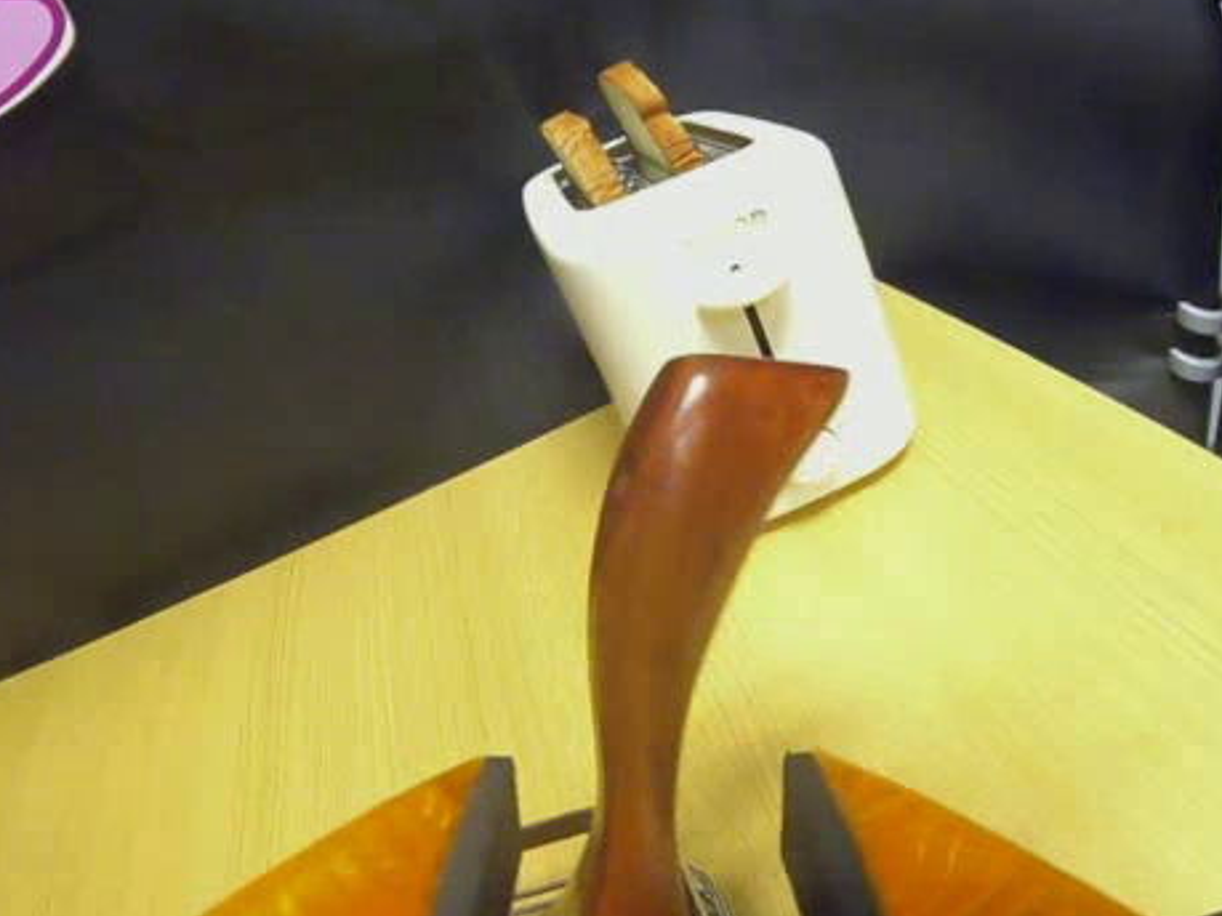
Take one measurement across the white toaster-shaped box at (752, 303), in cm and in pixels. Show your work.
Actual size ≈ 11.2 cm
Edges: (600, 371), (865, 253)
Size in the image = sqrt((865 - 600)^2 + (371 - 253)^2) = 290 px
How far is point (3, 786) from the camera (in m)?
0.37
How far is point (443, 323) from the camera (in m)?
0.47
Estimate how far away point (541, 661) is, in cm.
34.5
